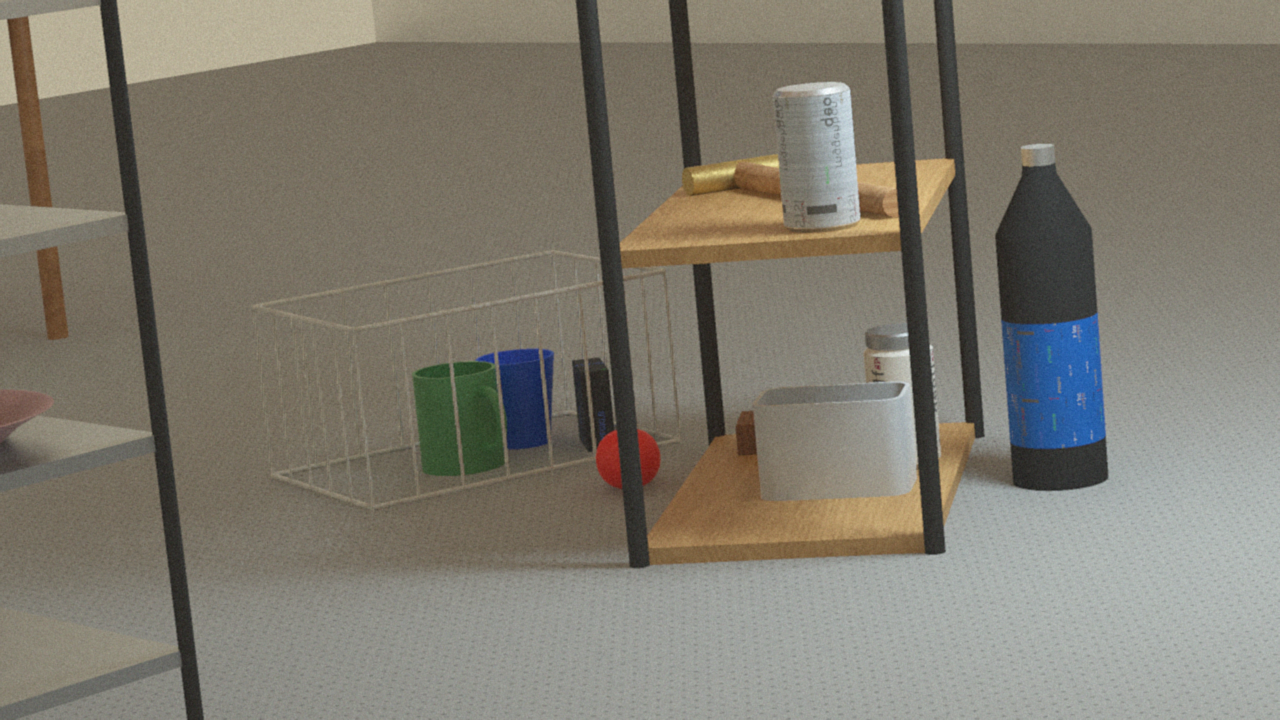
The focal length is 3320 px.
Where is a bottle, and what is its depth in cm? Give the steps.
Location: (1050, 333)
Opposite edges: (1037, 144), (1061, 490)
Size in the image = √((1061 − 1037)² + (490 − 144)²) = 347 px
True size ≈ 31.6 cm
Depth = focal length × true size / size in the image = 3320 × 31.6 / 347 = 302.3 cm
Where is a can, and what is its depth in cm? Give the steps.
Location: (816, 157)
Opposite edges: (810, 83), (822, 231)
Size in the image = √((822 − 810)² + (231 − 83)²) = 148 px
True size ≈ 12.7 cm
Depth = focal length × true size / size in the image = 3320 × 12.7 / 148 = 284.9 cm
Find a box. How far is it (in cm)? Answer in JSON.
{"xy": [597, 399], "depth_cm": 336.3}
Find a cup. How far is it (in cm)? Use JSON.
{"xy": [524, 395], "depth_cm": 339.9}
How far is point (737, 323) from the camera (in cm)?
401.8
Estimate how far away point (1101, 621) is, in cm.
258.5
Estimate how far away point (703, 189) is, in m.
3.13
